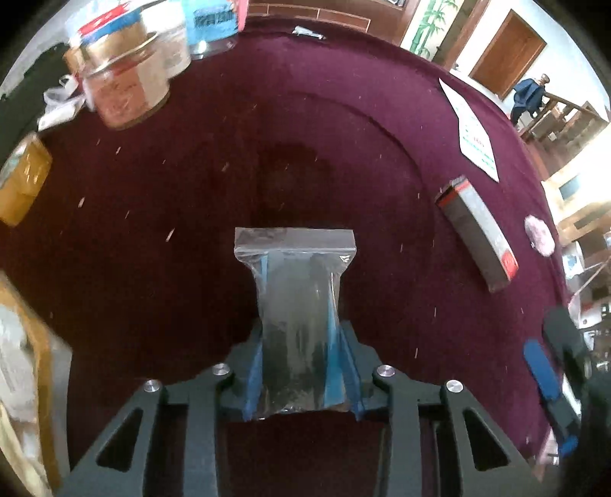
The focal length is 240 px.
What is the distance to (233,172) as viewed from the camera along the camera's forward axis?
0.151m

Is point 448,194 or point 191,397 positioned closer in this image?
point 191,397

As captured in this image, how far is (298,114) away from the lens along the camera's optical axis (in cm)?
18.0

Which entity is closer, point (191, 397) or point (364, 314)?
point (191, 397)

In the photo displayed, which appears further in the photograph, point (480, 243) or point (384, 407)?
point (480, 243)

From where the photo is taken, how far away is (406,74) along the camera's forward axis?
0.257m

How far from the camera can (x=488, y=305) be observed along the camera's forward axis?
0.490 feet

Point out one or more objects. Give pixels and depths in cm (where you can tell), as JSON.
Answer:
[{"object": "maroon desk", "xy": [191, 268], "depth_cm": 12.8}, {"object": "clear zip-top plastic bag", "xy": [296, 306]}]

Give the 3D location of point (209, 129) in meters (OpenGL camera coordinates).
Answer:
(-0.076, 0.112, -0.162)

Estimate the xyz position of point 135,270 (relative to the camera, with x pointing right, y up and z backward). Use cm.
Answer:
(-10.5, -0.4, -12.2)

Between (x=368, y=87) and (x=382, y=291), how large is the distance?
0.245 meters

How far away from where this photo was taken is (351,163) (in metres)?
0.170

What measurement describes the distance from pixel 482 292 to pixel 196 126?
0.278 m

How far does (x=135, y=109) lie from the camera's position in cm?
14.5

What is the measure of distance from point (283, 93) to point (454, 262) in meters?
0.219

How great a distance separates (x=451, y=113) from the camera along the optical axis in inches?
9.37

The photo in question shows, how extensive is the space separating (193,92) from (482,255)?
0.312m

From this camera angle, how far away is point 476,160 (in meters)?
0.208
